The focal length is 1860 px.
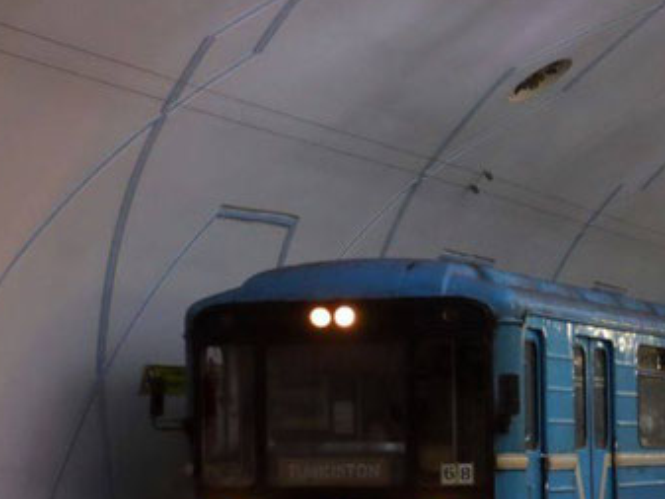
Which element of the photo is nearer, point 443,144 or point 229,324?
point 229,324

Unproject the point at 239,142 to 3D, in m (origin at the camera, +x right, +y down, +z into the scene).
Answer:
(-0.87, -1.00, 17.55)

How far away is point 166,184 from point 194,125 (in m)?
0.64

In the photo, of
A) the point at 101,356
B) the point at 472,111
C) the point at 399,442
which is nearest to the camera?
the point at 399,442

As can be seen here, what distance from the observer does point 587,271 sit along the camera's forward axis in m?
27.6

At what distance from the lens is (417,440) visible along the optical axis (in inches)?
505

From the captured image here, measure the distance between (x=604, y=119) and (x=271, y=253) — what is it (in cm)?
566

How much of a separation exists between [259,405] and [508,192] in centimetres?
1072

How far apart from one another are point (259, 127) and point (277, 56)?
1049 mm

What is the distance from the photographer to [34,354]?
15879 mm

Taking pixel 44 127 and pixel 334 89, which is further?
pixel 334 89

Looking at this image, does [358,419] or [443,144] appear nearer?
[358,419]

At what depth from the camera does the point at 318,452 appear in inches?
512

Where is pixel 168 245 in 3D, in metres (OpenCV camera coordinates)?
(-1.54, -0.04, 17.53)

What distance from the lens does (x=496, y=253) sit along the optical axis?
2449 cm

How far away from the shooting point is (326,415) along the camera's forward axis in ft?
42.9

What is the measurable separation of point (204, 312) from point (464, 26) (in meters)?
6.07

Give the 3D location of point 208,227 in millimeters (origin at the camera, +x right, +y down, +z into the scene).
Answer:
(-1203, -209, 18051)

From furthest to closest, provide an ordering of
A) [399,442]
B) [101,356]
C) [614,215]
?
[614,215] > [101,356] > [399,442]

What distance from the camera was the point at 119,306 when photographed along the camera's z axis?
1709 centimetres

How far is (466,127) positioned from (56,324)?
6450 mm

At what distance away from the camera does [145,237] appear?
55.9 feet

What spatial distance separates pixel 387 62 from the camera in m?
18.3
